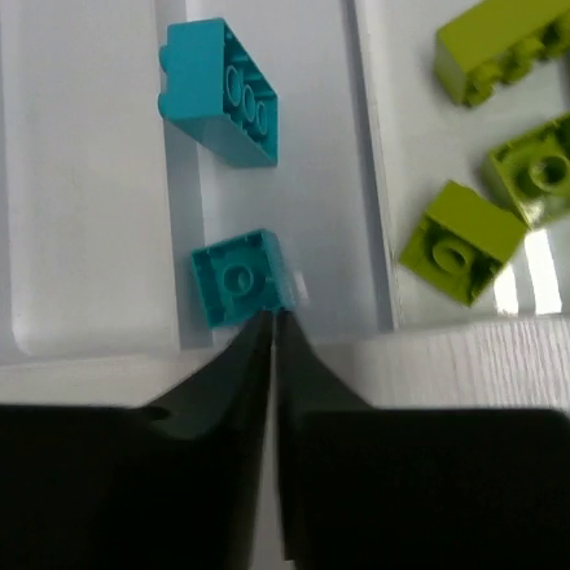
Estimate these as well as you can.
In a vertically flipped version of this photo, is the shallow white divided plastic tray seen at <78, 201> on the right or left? Left
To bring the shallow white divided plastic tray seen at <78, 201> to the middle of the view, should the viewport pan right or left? Left
